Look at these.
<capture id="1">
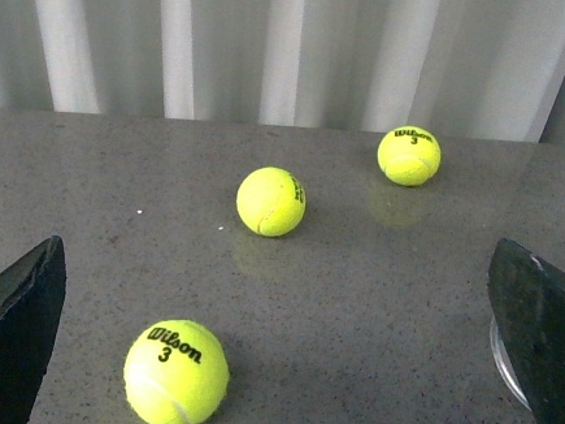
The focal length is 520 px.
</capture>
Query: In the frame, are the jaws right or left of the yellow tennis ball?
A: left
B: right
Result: B
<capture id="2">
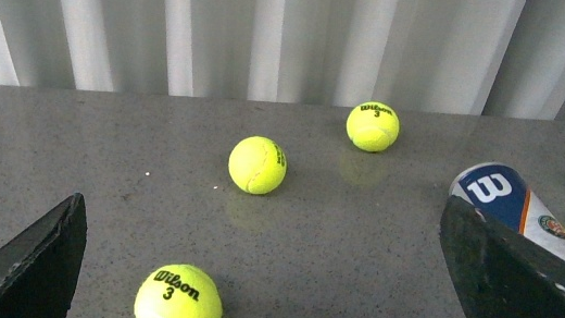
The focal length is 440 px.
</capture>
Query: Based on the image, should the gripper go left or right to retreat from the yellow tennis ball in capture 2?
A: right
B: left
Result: A
